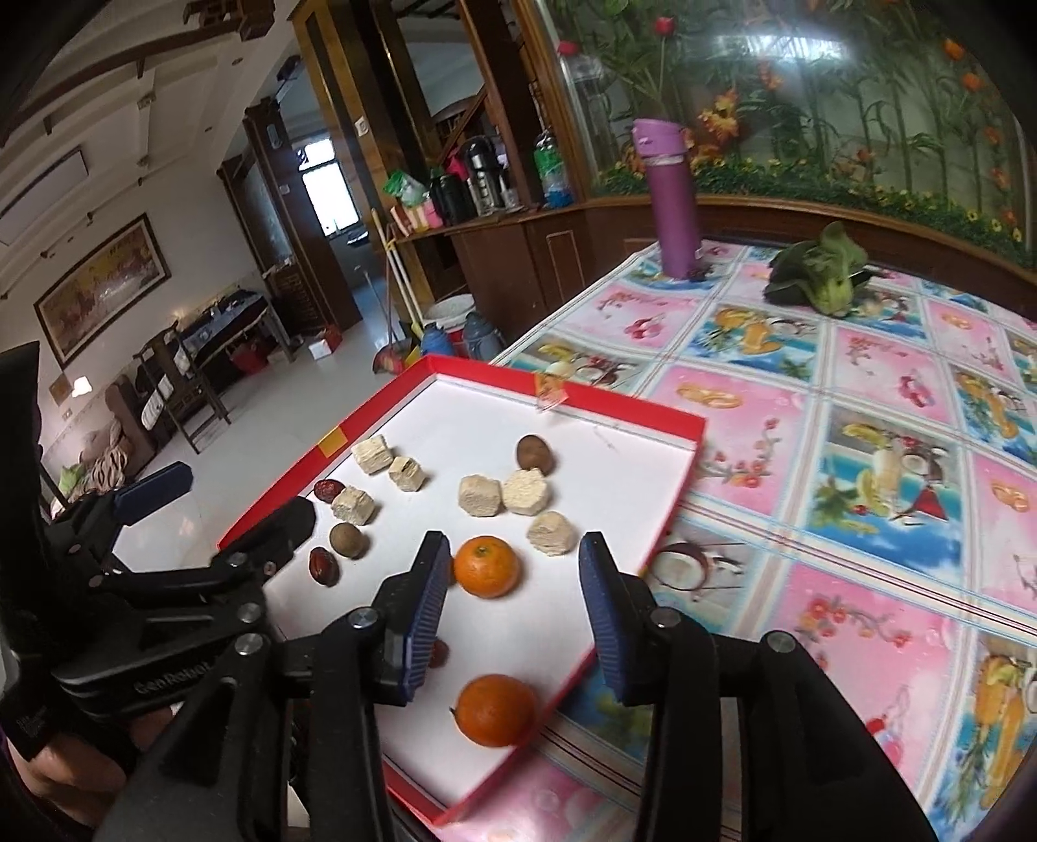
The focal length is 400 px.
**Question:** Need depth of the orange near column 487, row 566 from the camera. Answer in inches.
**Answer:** 7.3

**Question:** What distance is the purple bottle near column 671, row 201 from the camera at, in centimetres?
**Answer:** 40.9

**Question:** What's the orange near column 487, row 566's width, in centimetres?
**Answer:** 3.4

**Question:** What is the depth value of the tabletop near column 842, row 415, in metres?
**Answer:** 0.222

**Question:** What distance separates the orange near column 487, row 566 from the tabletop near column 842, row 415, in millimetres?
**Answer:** 271

